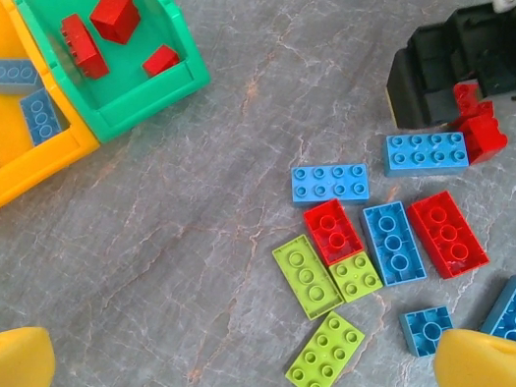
Between the long red brick seen at (447, 234) and the small lime square, the one farther from the gripper's fingertips is the long red brick.
To avoid the lime eight-stud brick seen at (326, 355), the gripper should sidestep left.
Decreasing the gripper's distance from the long blue brick seen at (395, 242) requires a lateral move to the right.
